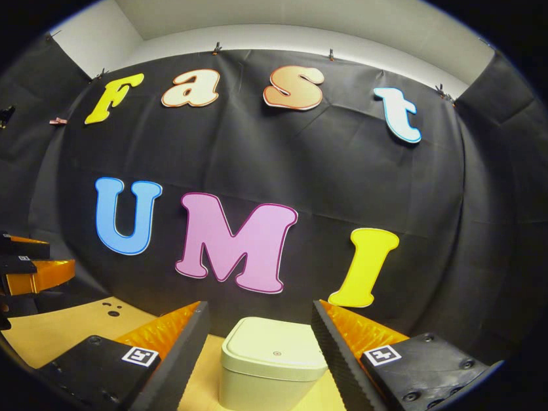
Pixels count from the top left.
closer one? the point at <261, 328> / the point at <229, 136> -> The point at <261, 328>.
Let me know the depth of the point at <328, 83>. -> 63.3 cm.
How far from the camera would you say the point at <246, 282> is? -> 61.1 cm.
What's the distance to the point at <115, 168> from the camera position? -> 60.6 cm.
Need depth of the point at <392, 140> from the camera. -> 60.1 cm.
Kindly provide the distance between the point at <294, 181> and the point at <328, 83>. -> 44.9 cm.
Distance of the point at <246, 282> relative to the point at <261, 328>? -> 22.7 cm.
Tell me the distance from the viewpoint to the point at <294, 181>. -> 60.8 cm.
